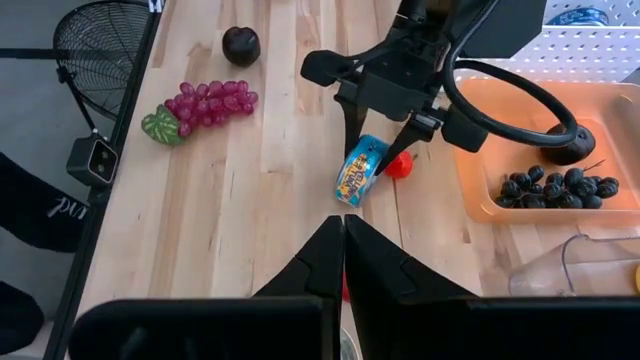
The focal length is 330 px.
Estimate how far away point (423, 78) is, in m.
0.261
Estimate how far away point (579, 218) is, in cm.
38.8
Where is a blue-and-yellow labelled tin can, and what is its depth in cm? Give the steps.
Location: (356, 178)
Edge pixels: (344, 201), (376, 138)
Size in pixels = √((376 - 344)² + (201 - 138)²) = 71 px
Actual size ≈ 8.2 cm
Distance = focal length · actual size / size in pixels = 330 · 8.2 / 71 = 38.1 cm
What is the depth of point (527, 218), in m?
0.386
